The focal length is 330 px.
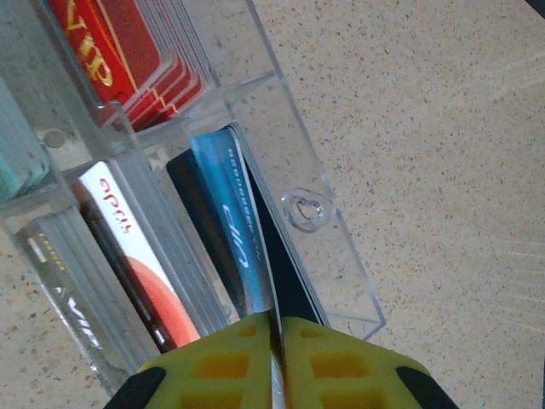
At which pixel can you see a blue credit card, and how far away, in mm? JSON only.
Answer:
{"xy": [228, 213], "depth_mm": 93}

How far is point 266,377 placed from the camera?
6.1 centimetres

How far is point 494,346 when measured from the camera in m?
0.330

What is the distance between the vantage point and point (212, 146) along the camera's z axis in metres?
0.091

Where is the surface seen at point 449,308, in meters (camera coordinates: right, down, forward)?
(0.158, 0.091, 0.299)

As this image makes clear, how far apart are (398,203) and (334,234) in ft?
0.236

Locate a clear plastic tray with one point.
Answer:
[328, 223]

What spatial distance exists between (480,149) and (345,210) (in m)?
0.189

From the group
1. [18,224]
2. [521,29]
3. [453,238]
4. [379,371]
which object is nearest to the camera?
[379,371]

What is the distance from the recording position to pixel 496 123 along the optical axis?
1.145 feet

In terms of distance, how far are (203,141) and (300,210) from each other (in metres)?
0.140

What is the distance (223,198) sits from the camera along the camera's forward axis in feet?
0.306

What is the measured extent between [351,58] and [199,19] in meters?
0.118

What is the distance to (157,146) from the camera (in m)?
0.181

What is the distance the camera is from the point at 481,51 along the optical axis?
341mm

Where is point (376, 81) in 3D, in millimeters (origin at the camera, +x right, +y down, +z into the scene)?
(83, -101, 266)

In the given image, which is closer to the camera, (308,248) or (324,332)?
(324,332)

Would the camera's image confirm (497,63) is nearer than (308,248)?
No

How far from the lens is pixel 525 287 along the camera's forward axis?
36.5 cm
